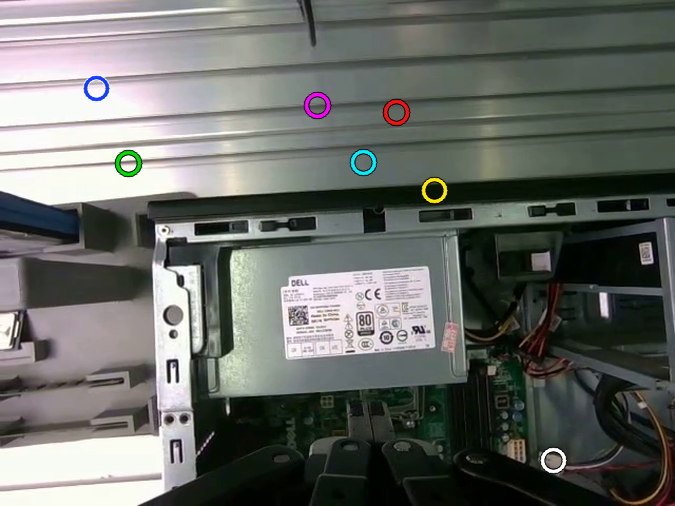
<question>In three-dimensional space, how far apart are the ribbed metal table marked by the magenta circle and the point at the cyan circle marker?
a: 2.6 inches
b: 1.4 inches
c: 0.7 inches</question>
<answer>a</answer>
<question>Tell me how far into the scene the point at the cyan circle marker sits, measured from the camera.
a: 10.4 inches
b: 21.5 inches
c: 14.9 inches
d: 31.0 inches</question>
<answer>c</answer>
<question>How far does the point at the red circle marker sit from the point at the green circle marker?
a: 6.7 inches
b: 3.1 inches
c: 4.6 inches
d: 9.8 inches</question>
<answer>d</answer>
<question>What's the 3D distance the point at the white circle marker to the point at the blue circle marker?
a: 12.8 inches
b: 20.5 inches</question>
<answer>b</answer>
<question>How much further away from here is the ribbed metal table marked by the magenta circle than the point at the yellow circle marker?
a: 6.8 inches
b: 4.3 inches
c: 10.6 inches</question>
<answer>a</answer>
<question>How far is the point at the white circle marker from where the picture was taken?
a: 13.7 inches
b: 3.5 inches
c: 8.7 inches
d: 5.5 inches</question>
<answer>a</answer>
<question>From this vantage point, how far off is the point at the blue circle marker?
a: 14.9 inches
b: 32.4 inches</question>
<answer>a</answer>
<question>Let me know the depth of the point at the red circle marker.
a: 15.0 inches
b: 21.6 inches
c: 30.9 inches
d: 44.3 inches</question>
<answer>a</answer>
